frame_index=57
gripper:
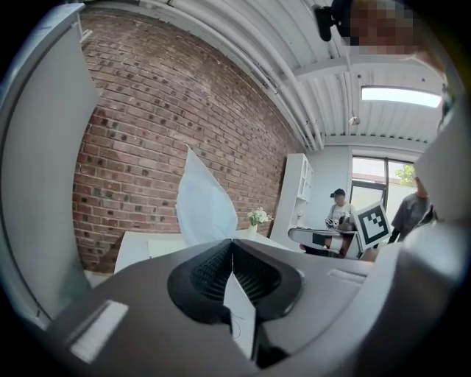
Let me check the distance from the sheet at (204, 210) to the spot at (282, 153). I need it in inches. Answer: approximately 71.7 in
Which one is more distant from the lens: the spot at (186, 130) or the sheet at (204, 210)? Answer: the spot at (186, 130)
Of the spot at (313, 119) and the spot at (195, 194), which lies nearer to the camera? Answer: the spot at (195, 194)
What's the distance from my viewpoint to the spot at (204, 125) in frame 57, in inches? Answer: approximately 31.3 in
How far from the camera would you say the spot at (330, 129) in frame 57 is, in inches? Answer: approximately 76.6 in
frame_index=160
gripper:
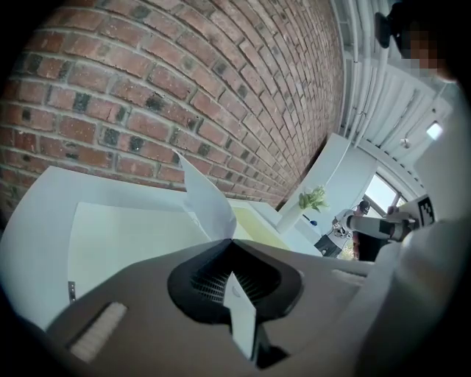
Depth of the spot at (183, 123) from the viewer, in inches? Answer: approximately 10.3 in
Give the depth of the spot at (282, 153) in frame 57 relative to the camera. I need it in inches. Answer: approximately 65.1 in
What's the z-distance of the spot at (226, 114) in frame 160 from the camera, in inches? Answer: approximately 12.5 in
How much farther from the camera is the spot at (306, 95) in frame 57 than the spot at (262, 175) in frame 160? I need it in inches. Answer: 26.0 in
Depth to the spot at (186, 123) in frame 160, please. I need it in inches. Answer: approximately 10.5 in
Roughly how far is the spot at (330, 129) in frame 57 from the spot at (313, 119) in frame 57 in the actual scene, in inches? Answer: approximately 43.8 in
